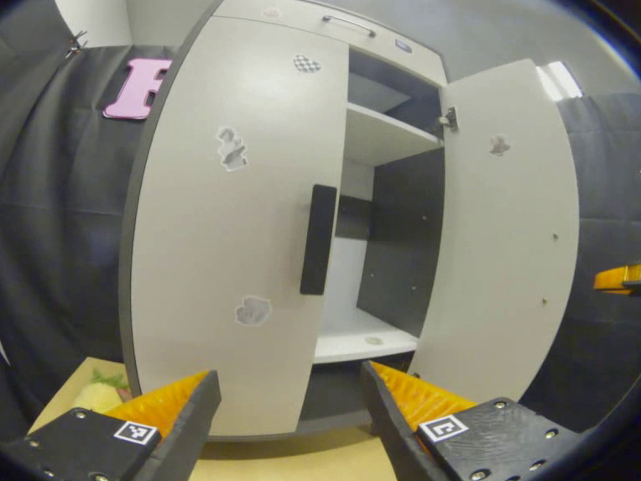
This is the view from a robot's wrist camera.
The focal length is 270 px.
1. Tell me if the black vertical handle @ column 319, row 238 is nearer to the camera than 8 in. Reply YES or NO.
NO.
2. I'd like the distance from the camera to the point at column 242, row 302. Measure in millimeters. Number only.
329
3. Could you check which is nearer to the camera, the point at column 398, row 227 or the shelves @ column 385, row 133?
shelves @ column 385, row 133
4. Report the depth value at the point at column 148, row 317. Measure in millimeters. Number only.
278
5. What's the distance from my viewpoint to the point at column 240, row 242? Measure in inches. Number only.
12.6
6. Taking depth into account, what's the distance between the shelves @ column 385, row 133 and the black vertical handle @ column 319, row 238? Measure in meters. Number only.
0.299
